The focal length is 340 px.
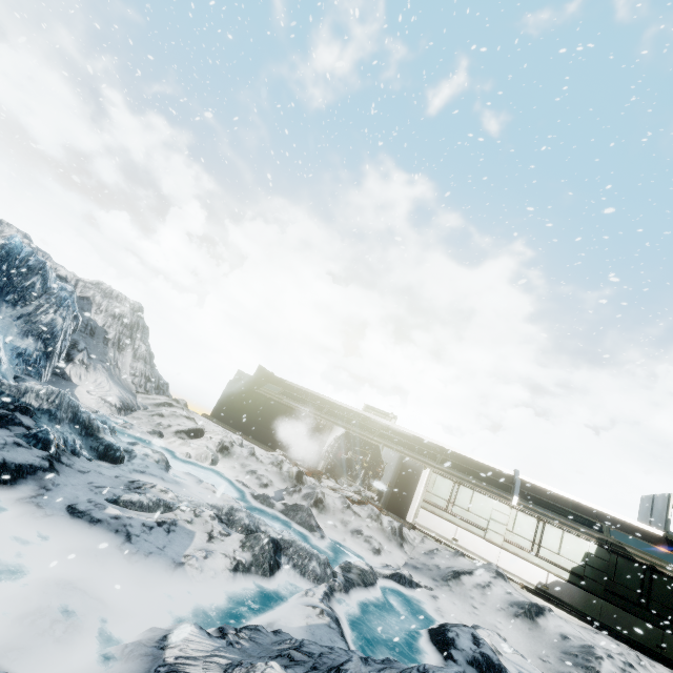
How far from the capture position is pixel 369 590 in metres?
8.51

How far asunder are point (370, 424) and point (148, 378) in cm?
1385

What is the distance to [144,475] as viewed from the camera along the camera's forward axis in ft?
29.2

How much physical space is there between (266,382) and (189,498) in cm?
1591

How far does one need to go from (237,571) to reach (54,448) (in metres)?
4.43

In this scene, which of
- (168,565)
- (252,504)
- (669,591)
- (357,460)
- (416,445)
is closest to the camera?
(168,565)

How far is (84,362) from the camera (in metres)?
16.3

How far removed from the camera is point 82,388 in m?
14.9

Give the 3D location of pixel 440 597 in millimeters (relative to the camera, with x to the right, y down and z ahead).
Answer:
(3143, 7929, 10211)

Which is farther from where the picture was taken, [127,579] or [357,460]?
[357,460]

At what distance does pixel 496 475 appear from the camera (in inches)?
699

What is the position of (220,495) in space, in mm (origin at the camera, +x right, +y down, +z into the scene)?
(-3521, 4827, 10195)

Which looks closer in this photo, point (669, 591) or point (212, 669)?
point (212, 669)

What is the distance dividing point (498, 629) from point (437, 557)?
3.45 meters

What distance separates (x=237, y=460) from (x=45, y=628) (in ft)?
38.7

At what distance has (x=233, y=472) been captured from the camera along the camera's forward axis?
13.9 m

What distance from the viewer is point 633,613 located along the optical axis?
1247 cm

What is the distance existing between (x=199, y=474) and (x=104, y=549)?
26.9 feet

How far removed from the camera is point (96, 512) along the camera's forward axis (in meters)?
5.71

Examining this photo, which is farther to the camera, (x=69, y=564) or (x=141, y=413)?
(x=141, y=413)

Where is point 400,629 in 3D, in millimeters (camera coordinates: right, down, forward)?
(1490, 6857, 7879)

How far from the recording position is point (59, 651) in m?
3.34

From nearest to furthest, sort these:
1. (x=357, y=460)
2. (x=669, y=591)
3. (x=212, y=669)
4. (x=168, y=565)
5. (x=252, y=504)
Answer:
(x=212, y=669)
(x=168, y=565)
(x=252, y=504)
(x=669, y=591)
(x=357, y=460)
